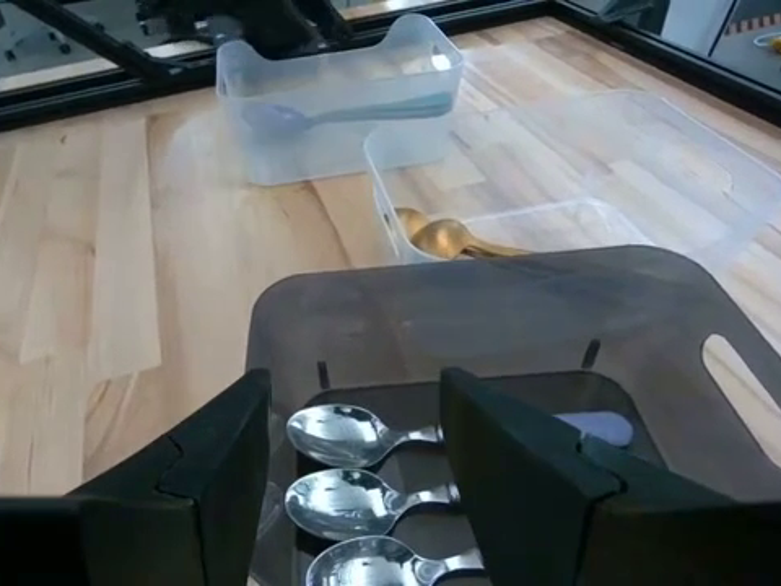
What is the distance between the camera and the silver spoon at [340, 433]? 10.0 inches
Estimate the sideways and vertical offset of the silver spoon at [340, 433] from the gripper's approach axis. right by 0.1 inches, then down by 3.8 inches
